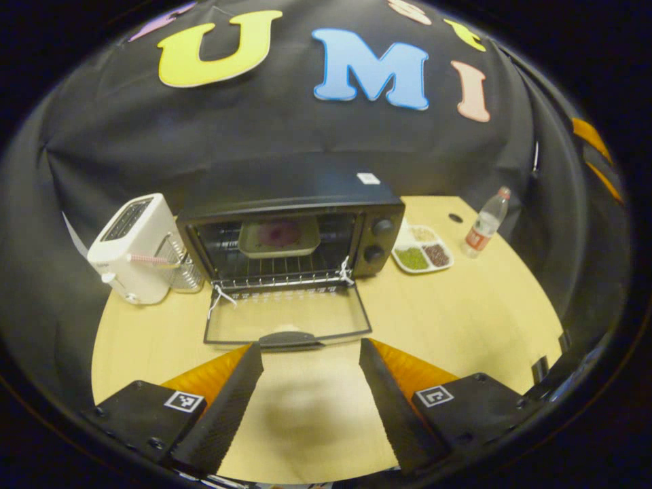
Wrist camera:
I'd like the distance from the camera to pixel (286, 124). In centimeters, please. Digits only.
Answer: 47.2
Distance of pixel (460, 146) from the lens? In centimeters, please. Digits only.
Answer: 60.0
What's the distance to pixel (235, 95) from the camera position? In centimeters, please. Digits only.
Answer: 37.4
